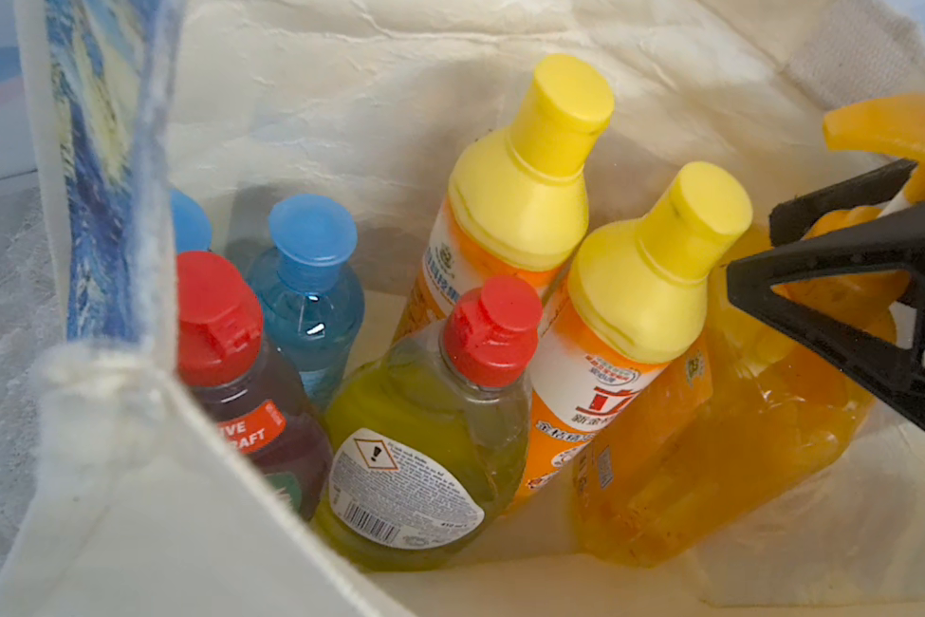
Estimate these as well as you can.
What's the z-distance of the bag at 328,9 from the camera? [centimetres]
Approximately 20.7 centimetres.

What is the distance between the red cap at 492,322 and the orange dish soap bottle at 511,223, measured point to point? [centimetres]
Just about 4.4 centimetres.

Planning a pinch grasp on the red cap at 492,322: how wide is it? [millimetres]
My estimate is 29 millimetres.

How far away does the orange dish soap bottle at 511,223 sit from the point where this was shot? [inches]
The camera is 8.7 inches from the orange dish soap bottle at 511,223.

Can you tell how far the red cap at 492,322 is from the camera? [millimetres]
Looks like 196 millimetres.

